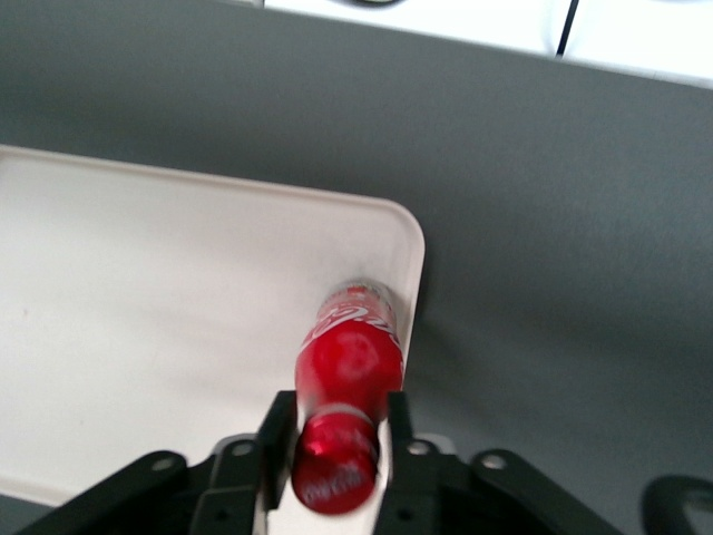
**Which is nearest the camera out of pixel column 167, row 314 and the bottle at column 348, row 358?**
the bottle at column 348, row 358

**Next: depth of the tray at column 167, row 322 minus depth of pixel column 553, row 516. [millimeters] Don't use digits.**
two hundred forty-four millimetres

**At what distance from the camera does pixel column 52, row 32 appear? [millimeters] Don't use digits.**
three hundred forty-five millimetres

**please estimate depth for pixel column 44, row 134
[millimeters] Don't use digits.**
three hundred forty-three millimetres

**Does the gap between the lens and pixel column 32, row 252 exceed 100 millimetres? True or false?**
true

**the camera and pixel column 515, row 168 more than 400 millimetres apart? True or false?**
false

**Along the viewing direction, how far away is pixel column 457, row 124? [millimeters] Don't use digits.**
three hundred eleven millimetres

**I'd like to know the distance between the tray at column 167, row 322 and the bottle at column 348, row 358. [millimeters] Don't use digits.**
two hundred fourteen millimetres

